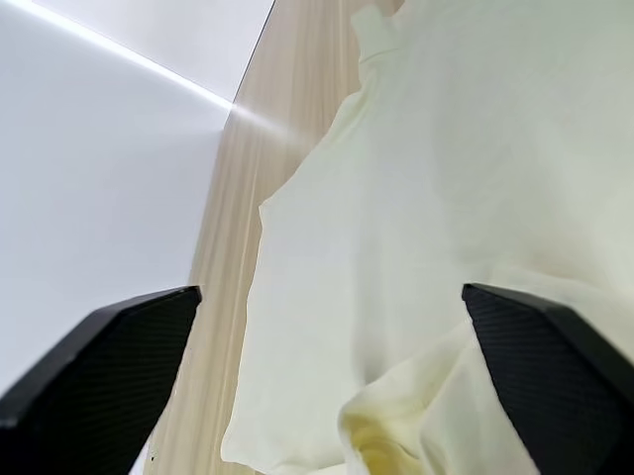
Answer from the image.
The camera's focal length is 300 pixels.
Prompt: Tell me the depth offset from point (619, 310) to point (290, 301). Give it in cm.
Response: around 18.7 centimeters

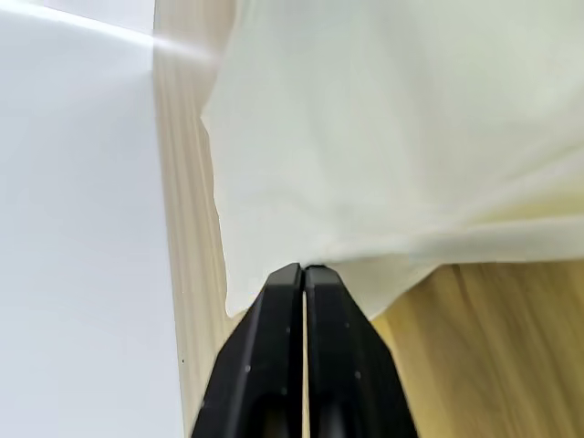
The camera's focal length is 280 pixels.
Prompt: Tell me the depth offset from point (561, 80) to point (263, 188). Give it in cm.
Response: around 13.8 centimeters

